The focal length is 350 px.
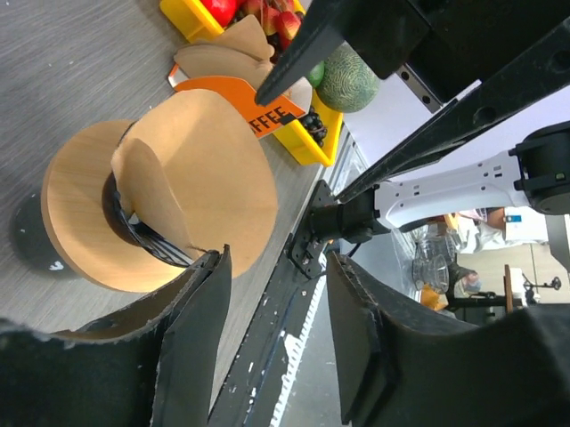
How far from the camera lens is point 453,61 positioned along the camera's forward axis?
0.20m

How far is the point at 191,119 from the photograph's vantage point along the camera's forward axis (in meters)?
0.21

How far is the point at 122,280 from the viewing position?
8.59 inches

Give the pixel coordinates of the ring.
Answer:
[76,209]

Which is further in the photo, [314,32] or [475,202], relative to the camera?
[475,202]

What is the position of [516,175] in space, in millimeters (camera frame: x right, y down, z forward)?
(279, -48, 419)

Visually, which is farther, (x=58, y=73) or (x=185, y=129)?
(x=58, y=73)

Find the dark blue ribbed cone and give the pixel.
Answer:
(134, 227)

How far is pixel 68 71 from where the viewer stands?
35.1cm

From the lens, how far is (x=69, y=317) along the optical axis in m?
0.32

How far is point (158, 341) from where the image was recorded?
65 millimetres

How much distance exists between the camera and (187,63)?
44.9cm

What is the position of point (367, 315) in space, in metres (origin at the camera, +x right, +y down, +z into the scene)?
(0.019, 0.024, 0.082)

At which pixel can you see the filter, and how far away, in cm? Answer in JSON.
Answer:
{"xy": [209, 169], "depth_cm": 24.1}

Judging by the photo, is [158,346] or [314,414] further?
[314,414]

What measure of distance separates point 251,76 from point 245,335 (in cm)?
34.2

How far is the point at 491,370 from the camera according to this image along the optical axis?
4.2 centimetres

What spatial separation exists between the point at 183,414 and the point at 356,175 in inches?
31.24

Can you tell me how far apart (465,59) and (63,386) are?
0.20 meters

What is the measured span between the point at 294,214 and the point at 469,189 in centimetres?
28.1
